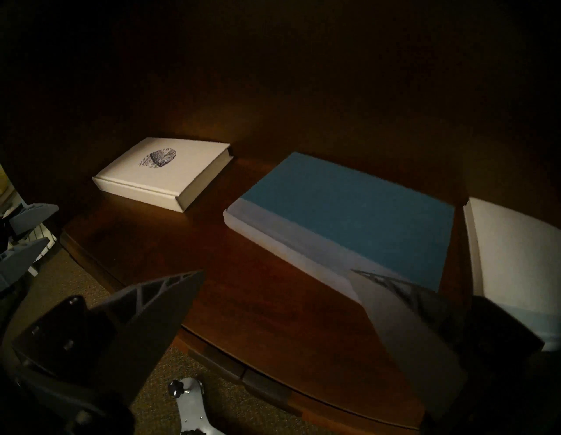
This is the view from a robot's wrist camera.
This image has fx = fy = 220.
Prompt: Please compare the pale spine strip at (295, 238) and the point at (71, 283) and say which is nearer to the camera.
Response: The pale spine strip at (295, 238)

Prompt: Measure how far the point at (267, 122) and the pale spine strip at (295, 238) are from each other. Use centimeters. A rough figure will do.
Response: 20 cm

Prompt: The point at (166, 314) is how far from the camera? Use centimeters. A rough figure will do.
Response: 8 cm

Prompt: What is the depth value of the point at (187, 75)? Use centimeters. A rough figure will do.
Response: 33 cm

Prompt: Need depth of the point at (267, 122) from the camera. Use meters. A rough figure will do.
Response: 0.33 m

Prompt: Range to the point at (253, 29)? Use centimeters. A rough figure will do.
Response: 24 cm

